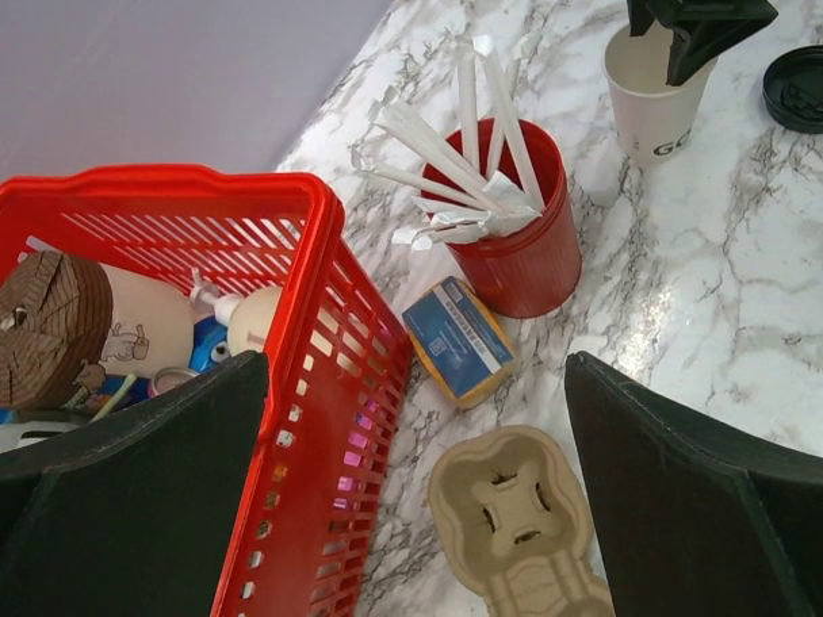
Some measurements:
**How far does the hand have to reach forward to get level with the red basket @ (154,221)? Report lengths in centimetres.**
22.1cm

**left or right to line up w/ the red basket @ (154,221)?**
left

